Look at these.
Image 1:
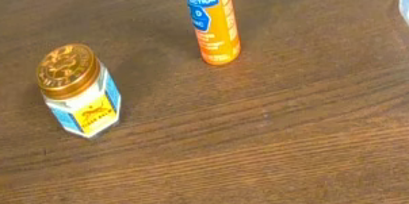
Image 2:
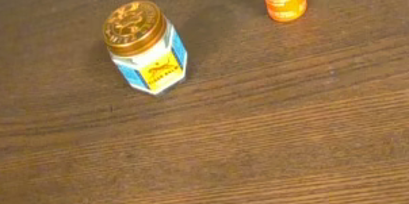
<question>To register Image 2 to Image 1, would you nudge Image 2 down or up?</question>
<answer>down</answer>
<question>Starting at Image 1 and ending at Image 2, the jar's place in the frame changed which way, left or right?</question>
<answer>right</answer>
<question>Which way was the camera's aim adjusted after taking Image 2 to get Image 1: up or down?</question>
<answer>up</answer>
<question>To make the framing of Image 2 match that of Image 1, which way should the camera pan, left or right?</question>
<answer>right</answer>
